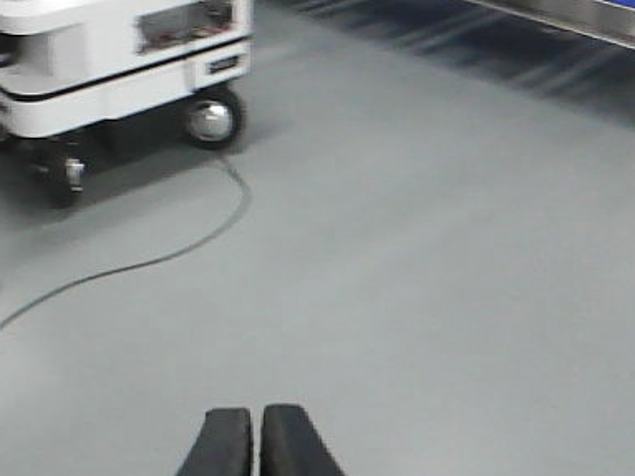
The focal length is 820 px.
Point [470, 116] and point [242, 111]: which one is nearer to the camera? point [242, 111]
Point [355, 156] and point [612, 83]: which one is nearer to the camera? point [355, 156]
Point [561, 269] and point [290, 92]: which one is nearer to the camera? point [561, 269]
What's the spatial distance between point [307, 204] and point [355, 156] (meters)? 0.32
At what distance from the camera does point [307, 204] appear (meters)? 2.16
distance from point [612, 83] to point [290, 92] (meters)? 1.12
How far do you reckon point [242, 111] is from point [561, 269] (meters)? 0.96
